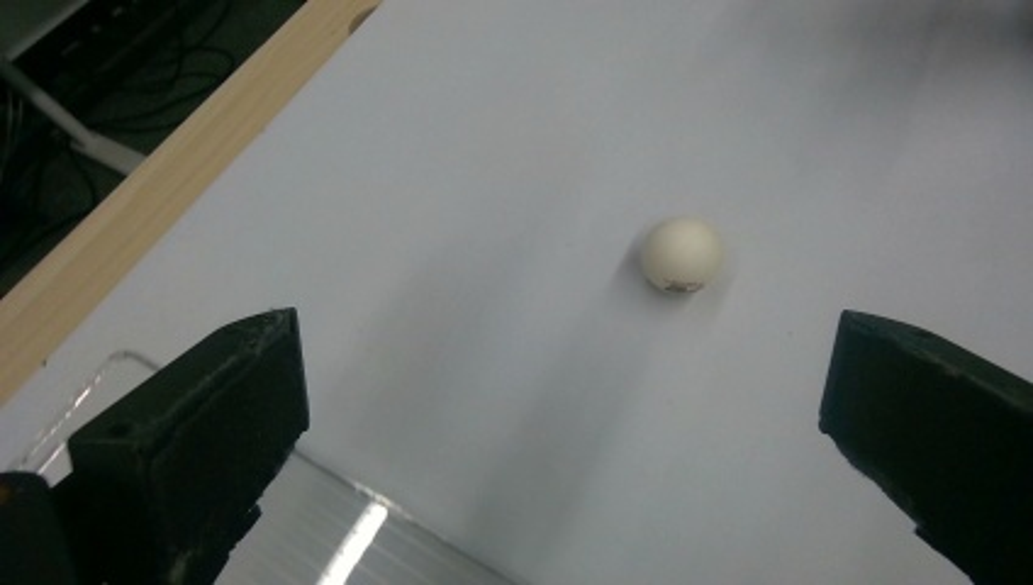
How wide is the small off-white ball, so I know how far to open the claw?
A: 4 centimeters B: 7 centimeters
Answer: A
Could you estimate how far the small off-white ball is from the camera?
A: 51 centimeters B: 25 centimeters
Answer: B
